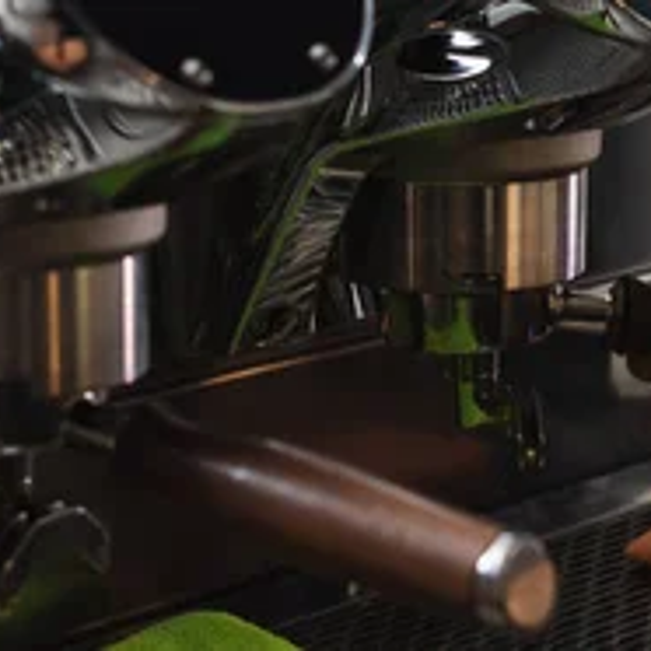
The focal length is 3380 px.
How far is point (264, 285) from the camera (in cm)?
101.3
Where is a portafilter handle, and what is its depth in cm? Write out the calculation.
Pixel: (351, 519)
Edge pixels: (124, 435), (554, 600)
Size in pixels = sqrt((554 - 124)^2 + (600 - 435)^2) = 461 px
True size: about 11.5 cm
Distance = focal length * true size / size in pixels = 3380 * 11.5 / 461 = 84.3 cm
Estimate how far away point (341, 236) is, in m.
1.006
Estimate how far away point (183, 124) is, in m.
0.821
